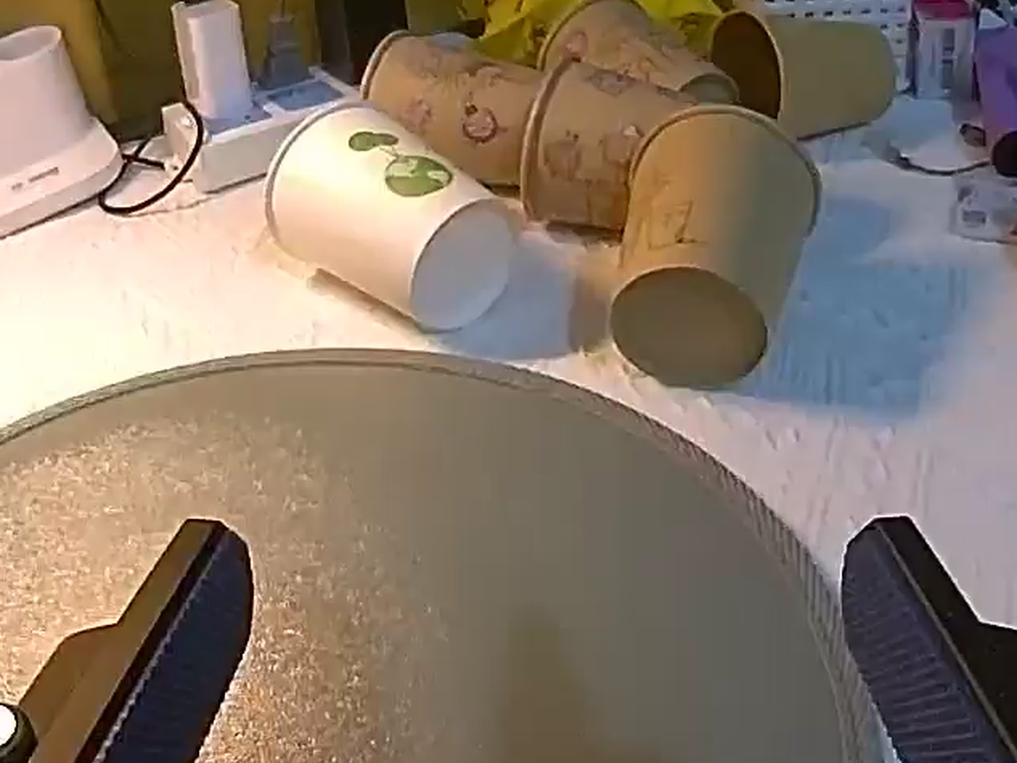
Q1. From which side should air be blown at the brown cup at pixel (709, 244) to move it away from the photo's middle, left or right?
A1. left

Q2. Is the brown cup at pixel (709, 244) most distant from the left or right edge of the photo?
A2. left

